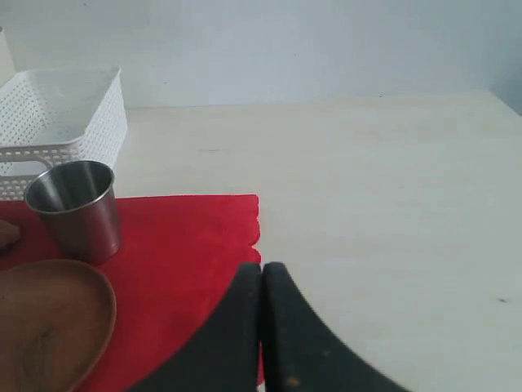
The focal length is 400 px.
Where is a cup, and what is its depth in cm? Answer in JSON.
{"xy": [71, 196], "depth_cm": 40.8}
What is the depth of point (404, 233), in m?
0.425
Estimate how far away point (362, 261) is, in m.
0.398
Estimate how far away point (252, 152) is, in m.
0.557
